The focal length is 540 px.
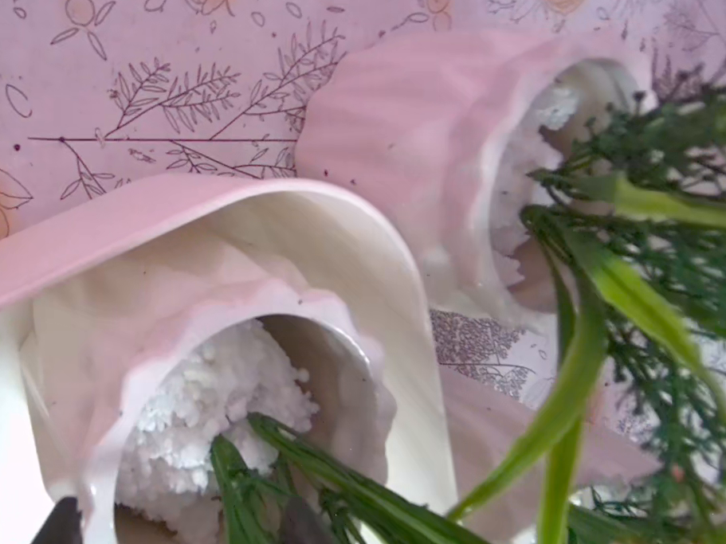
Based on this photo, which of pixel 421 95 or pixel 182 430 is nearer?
pixel 182 430

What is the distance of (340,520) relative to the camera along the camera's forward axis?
130 millimetres

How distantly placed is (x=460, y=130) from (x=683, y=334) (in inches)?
2.53

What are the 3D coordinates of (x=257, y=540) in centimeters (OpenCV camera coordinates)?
(-2.4, 5.5, 12.2)

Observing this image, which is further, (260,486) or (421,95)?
(421,95)

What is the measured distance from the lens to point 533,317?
179 mm

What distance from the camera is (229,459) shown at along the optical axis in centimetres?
13.1

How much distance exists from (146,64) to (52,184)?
0.048 metres

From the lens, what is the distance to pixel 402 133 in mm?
166

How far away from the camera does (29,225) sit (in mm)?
145

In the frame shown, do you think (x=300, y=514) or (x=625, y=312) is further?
(x=625, y=312)

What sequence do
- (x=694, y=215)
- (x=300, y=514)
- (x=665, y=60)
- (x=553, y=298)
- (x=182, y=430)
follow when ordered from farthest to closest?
(x=665, y=60) → (x=553, y=298) → (x=694, y=215) → (x=182, y=430) → (x=300, y=514)

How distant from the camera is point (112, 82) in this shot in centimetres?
15.1

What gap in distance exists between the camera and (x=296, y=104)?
0.198m

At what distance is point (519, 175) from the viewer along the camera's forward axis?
17.9 cm

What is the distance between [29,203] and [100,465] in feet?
0.298

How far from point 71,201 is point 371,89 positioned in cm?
10.4

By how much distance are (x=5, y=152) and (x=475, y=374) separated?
245 mm

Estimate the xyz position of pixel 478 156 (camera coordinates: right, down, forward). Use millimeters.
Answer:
(28, -29, 153)

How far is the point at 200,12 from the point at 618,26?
223 millimetres

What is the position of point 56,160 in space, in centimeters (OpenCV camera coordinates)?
(-9.4, -3.2, 14.6)

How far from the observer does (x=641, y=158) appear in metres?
0.160

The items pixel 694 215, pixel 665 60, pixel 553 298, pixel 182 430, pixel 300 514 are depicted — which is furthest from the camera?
pixel 665 60
